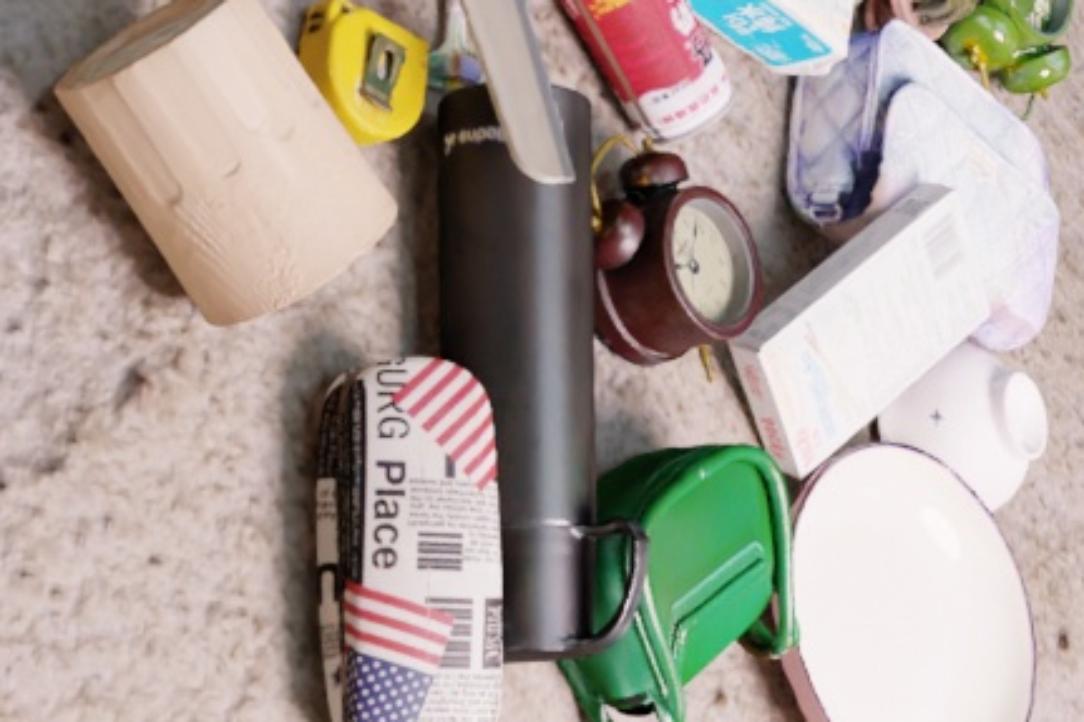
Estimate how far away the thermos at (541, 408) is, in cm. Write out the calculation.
Edge pixels: (486, 90), (512, 660)
Real size across the line of sight: about 24.3 cm
Apparent size = sqrt((512 - 486)^2 + (660 - 90)^2) = 571 px
Focal length: about 2310 px
Distance = focal length * real size / apparent size = 2310 * 24.3 / 571 = 98.3 cm
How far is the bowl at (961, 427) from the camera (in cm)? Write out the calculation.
Edge pixels: (894, 400), (1025, 482)
Real size across the line of sight: about 8.8 cm
Apparent size = sqrt((1025 - 894)^2 + (482 - 400)^2) = 155 px
Distance = focal length * real size / apparent size = 2310 * 8.8 / 155 = 131.1 cm
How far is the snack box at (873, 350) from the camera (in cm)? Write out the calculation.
Edge pixels: (752, 419), (973, 236)
Real size across the line of sight: about 14.9 cm
Apparent size = sqrt((973 - 752)^2 + (419 - 236)^2) = 287 px
Distance = focal length * real size / apparent size = 2310 * 14.9 / 287 = 119.9 cm
